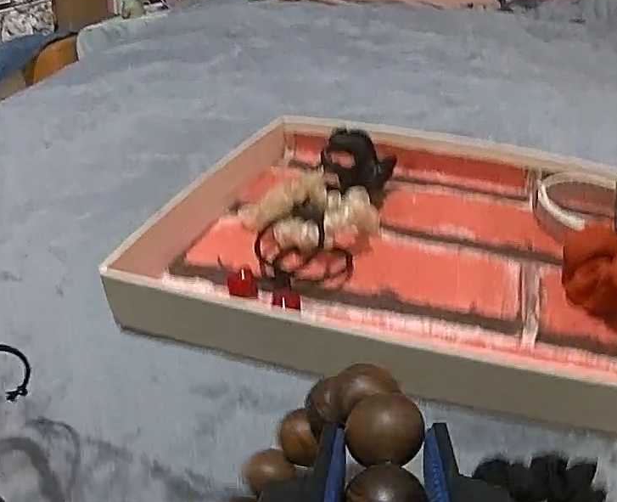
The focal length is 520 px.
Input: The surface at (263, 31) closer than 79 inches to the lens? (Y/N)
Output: Y.
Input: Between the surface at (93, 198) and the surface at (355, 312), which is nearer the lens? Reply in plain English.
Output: It's the surface at (355, 312).
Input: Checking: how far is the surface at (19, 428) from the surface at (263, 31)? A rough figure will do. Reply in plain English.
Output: I get 38 inches.
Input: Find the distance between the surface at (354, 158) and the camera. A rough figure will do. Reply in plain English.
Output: Its depth is about 14 inches.
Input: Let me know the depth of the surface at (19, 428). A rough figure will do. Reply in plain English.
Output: 8 inches.
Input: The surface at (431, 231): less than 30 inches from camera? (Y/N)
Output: Y.
